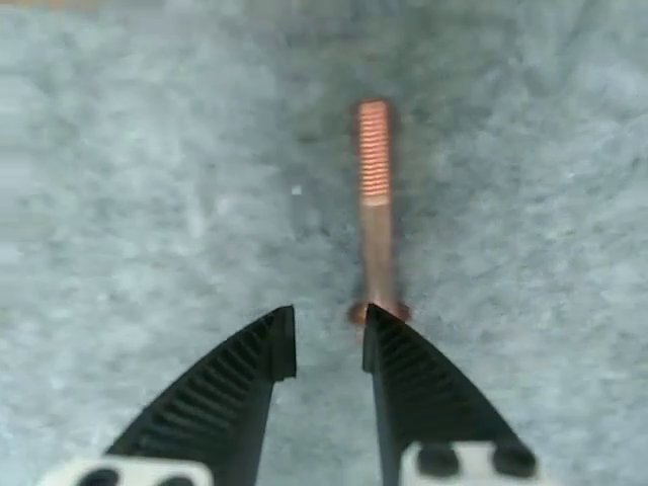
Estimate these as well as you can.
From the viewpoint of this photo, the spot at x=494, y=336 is 16.2 cm away.
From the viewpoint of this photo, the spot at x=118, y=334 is 15.7 cm away.
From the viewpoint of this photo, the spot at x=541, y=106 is 13.4 cm away.
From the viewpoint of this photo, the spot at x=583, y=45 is 12.9 cm away.
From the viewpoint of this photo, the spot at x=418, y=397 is 9.5 cm away.
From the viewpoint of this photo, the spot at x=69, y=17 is 12.2 cm away.
